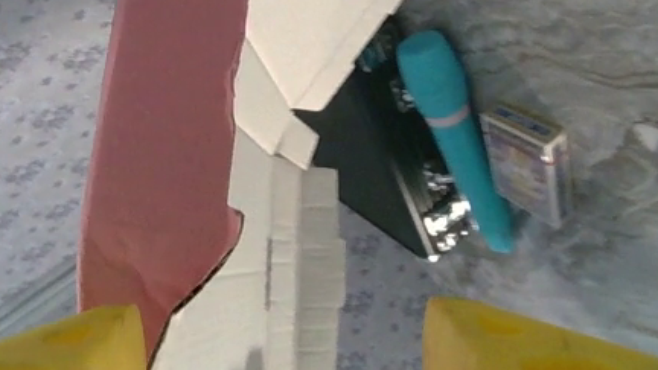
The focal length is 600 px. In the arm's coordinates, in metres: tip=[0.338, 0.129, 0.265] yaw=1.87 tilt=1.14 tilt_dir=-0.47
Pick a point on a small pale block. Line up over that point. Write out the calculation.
Small pale block: at (527, 162)
Going straight down, the gripper lands: right of the image
Gap right in the image ≈ -0.009 m
Gap up in the image ≈ -0.314 m
Image right, in the arm's axes = (cos(yaw), sin(yaw)) = (cos(1.87), sin(1.87)) = (-0.295, 0.956)
Image up, in the arm's axes = (-sin(yaw), cos(yaw)) = (-0.956, -0.295)
Move = gap right × image right + gap up × image up = -0.009 × (-0.295, 0.956) + (-0.314) × (-0.956, -0.295) = (0.303, 0.084) m
Target = tip + move = (0.338, 0.129) + (0.303, 0.084) = (0.641, 0.213) m
Length of the move = √(0.303² + 0.084²) = 0.314 m
Lined up before moving (within 0.02 m)? 0.314 ≥ 0.02, so no
